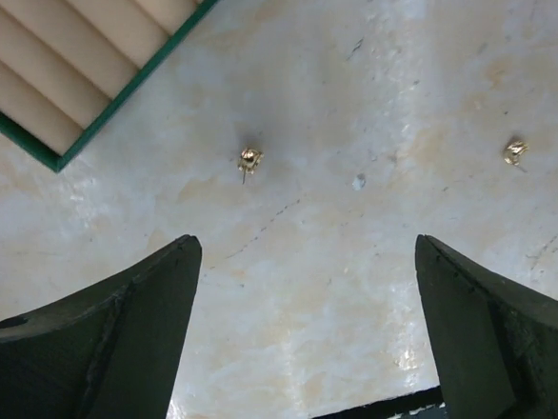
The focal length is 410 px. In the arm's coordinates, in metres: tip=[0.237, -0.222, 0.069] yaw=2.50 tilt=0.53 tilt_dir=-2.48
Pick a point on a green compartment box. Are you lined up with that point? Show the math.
Green compartment box: at (22, 137)
Going straight down, the gripper lands at: (287, 187)
Error right in the picture ≈ -0.103 m
Error up in the picture ≈ 0.036 m
Picture right, in the arm's axes = (cos(yaw), sin(yaw)) = (cos(2.50), sin(2.50)) = (-0.801, 0.598)
Picture up, in the arm's axes = (-sin(yaw), cos(yaw)) = (-0.598, -0.801)
Move = error right * picture right + error up * picture up = -0.103 * (-0.801, 0.598) + 0.036 * (-0.598, -0.801) = (0.061, -0.090) m
New position = tip + move = (0.237, -0.222) + (0.061, -0.090) = (0.298, -0.312) m
Distance to move = sqrt(0.061^2 + (-0.090)^2) = 0.109 m
Lined up (within 0.02 m)? 0.109 >= 0.02, so no
